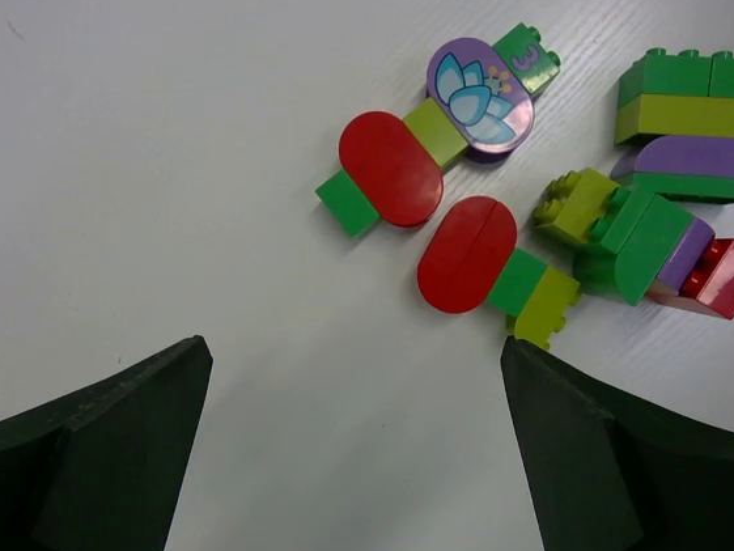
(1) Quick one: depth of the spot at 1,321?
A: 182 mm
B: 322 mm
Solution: B: 322 mm
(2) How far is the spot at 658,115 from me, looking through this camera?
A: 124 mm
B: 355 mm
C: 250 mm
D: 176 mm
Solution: C: 250 mm
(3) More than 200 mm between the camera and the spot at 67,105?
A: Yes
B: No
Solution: A: Yes
